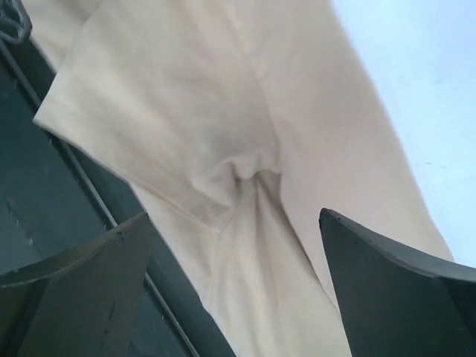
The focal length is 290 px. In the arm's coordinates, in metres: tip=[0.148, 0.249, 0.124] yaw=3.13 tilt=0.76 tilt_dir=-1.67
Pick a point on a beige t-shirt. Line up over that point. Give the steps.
Beige t-shirt: pixel (236, 113)
Where the gripper would land: (228, 183)
Gap right in the image ≈ 0.008 m
Gap up in the image ≈ 0.062 m
Image right, in the arm's axes = (cos(yaw), sin(yaw)) = (cos(3.13), sin(3.13)) = (-1.000, 0.012)
Image up, in the arm's axes = (-sin(yaw), cos(yaw)) = (-0.012, -1.000)
Move = gap right × image right + gap up × image up = 0.008 × (-1.000, 0.012) + 0.062 × (-0.012, -1.000) = (-0.009, -0.062) m
New position = tip + move = (0.148, 0.249) + (-0.009, -0.062) = (0.139, 0.187) m
Length of the move = √((-0.009)² + (-0.062)²) = 0.063 m
Lined up before the move (within 0.02 m)? 0.063 ≥ 0.02, so no
